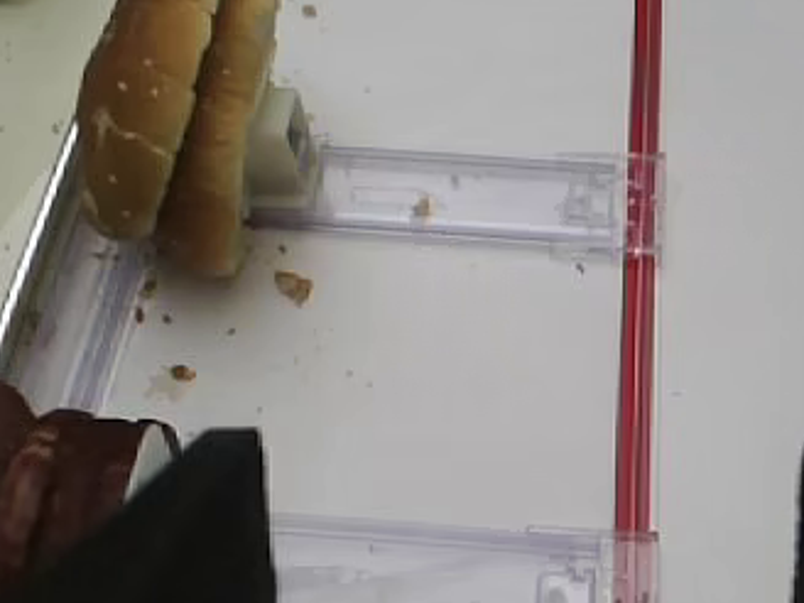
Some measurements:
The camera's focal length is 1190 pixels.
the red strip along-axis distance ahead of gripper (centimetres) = 21
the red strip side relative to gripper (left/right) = right
